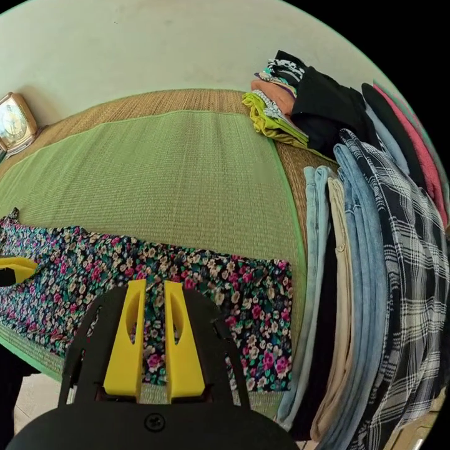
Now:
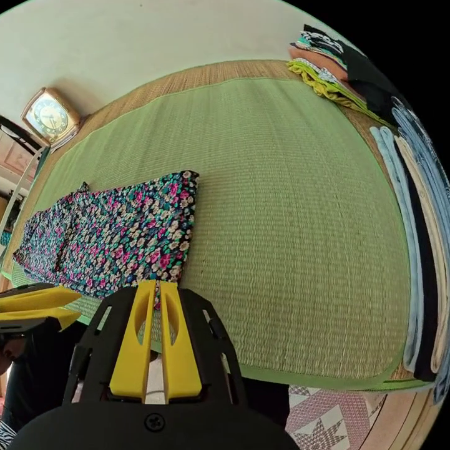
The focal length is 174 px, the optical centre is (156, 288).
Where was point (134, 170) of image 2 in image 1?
[55, 204]
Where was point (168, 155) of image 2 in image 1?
[82, 194]
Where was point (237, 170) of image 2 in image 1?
[126, 217]
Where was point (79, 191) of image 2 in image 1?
[9, 218]
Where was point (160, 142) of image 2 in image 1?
[81, 178]
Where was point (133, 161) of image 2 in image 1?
[56, 194]
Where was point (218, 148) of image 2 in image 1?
[120, 192]
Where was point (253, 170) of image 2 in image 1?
[138, 219]
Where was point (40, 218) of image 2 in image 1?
out of view
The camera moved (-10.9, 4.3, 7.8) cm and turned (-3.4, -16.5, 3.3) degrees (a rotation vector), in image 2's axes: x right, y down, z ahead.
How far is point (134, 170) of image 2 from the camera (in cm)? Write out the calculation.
In image 1: (55, 204)
Lens distortion: too large to triangulate
Depth ≈ 35.3 cm
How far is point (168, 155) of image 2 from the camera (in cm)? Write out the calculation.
In image 1: (82, 194)
Lens distortion: too large to triangulate
Depth ≈ 31.3 cm
